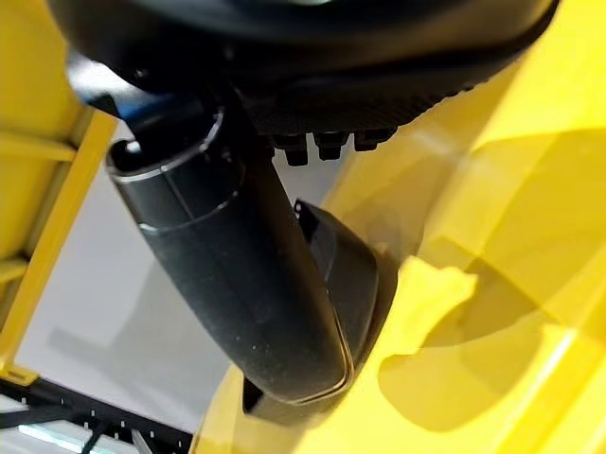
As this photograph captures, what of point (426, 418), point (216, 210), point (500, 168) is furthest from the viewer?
point (500, 168)

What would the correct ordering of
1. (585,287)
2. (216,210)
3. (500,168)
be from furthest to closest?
(500,168), (585,287), (216,210)

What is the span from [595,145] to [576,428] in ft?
0.270

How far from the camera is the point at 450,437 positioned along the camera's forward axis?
85mm

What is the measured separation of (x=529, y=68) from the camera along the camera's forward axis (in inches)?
5.16

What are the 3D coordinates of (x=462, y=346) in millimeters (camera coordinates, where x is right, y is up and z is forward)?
(54, -37, 96)

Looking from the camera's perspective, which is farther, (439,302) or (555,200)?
(439,302)

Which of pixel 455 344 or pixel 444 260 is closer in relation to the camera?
pixel 455 344

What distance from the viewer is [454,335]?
0.331 feet

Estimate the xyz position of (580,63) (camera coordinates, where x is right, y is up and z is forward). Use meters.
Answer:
(0.105, 0.065, 0.106)

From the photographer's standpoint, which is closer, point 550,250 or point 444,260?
point 550,250

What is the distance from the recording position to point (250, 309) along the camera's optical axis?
62 millimetres

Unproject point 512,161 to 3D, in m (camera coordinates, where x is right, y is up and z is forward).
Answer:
(0.085, 0.031, 0.116)

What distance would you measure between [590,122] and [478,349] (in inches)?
3.29

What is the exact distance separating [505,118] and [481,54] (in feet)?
0.355

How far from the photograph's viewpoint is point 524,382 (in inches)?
2.93

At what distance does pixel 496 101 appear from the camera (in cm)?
14.4

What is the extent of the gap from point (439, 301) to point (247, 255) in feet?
0.301

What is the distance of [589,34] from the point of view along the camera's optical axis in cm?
10.7

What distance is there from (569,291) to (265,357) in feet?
0.267

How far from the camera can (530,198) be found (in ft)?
0.329

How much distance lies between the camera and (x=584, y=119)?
95mm

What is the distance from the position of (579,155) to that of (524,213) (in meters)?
0.023
